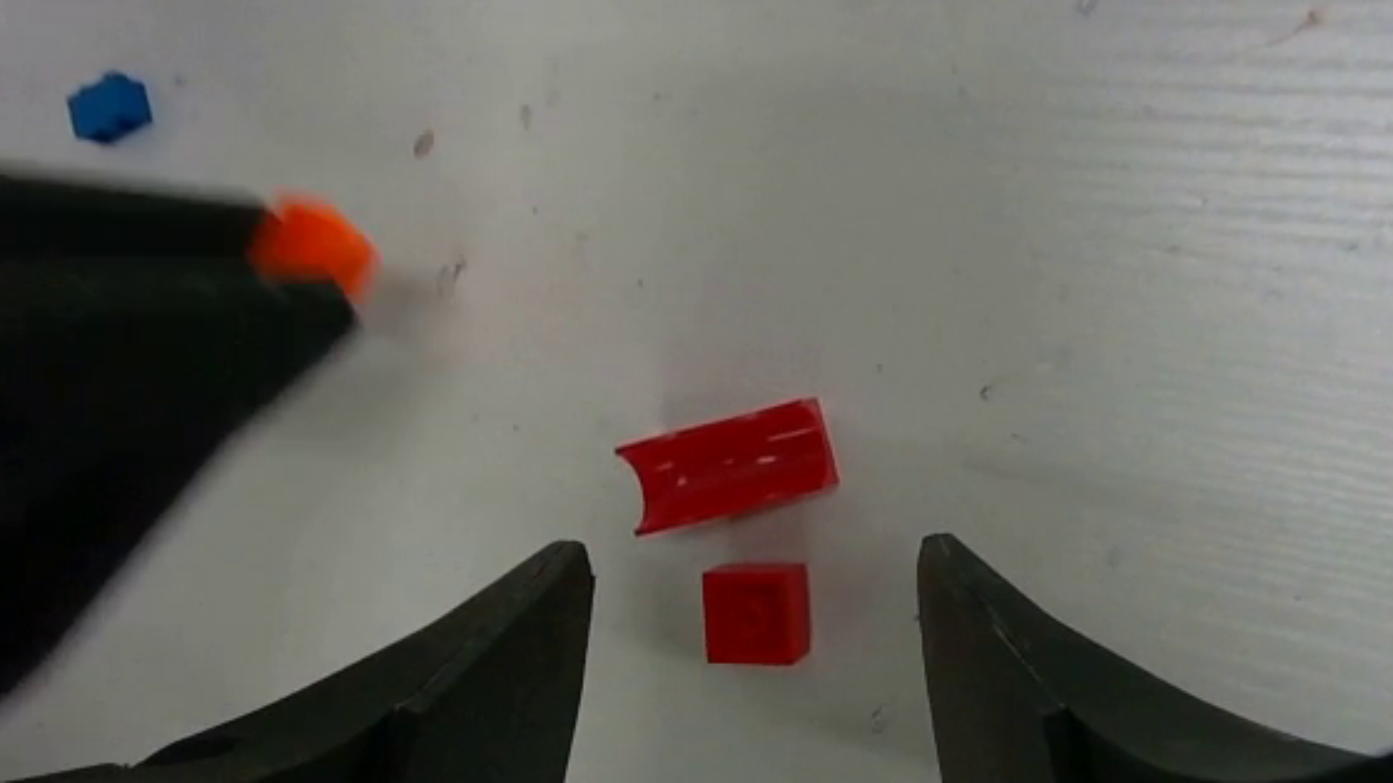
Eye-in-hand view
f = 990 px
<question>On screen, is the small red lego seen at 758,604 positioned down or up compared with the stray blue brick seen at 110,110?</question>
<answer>down</answer>
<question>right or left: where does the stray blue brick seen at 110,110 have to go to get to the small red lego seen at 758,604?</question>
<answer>right</answer>
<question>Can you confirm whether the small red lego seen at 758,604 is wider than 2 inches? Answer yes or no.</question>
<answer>no</answer>
